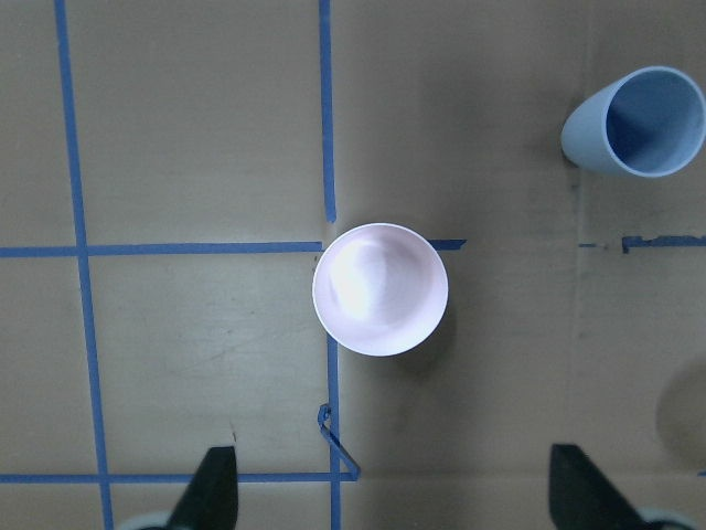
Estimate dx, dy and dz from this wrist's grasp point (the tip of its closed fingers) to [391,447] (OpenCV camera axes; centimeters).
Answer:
(2.2, 12.8, 35.9)

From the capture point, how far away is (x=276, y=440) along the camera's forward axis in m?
0.519

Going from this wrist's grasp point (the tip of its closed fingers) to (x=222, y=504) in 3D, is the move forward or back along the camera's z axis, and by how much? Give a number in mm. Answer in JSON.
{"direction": "back", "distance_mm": 31}

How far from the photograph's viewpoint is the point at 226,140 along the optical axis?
473mm

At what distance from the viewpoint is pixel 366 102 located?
46.7 centimetres

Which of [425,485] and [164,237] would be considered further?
[425,485]

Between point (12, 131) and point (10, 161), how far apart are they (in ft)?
0.091

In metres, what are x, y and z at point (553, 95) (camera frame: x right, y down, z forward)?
(0.179, -0.154, 0.466)

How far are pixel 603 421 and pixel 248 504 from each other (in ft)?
1.224

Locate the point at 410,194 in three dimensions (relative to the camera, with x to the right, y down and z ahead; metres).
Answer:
(0.050, -0.065, 0.480)

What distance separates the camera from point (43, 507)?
53.1cm

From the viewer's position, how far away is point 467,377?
0.507 m

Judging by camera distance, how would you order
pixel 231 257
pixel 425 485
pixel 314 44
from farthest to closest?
pixel 425 485 → pixel 231 257 → pixel 314 44

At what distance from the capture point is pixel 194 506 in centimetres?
11.3

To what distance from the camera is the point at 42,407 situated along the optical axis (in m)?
0.514

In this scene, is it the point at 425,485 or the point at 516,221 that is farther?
the point at 425,485

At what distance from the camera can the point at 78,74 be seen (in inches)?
18.27

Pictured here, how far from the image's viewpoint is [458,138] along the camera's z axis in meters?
0.472

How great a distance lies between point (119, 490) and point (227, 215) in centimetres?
31.0

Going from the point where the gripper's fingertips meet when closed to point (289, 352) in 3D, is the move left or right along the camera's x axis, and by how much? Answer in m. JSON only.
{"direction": "left", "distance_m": 0.079}

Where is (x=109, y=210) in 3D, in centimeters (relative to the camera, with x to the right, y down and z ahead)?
(-23.5, -5.1, 48.3)

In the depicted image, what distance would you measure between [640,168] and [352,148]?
0.241m

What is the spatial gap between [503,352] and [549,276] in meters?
0.087

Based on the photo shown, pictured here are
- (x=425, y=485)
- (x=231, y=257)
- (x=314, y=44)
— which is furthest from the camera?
(x=425, y=485)

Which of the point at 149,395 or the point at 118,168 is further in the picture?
the point at 149,395

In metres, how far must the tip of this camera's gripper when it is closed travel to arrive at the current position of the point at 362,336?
0.314

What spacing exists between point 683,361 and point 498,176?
26.3 centimetres
